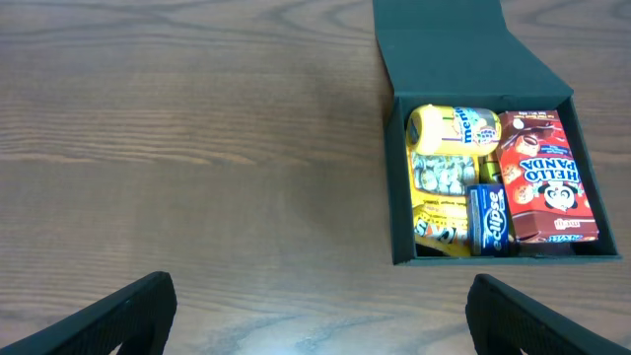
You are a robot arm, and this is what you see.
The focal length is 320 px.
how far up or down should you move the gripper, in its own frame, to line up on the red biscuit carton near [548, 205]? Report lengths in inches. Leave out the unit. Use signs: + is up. -3.5
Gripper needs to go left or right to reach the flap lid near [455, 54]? right
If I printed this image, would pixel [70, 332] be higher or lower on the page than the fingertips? lower
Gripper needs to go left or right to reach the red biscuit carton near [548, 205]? right
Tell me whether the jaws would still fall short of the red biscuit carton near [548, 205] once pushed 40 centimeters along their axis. no
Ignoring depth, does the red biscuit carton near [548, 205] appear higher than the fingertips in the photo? yes
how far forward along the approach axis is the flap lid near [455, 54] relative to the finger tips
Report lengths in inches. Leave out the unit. 15.0
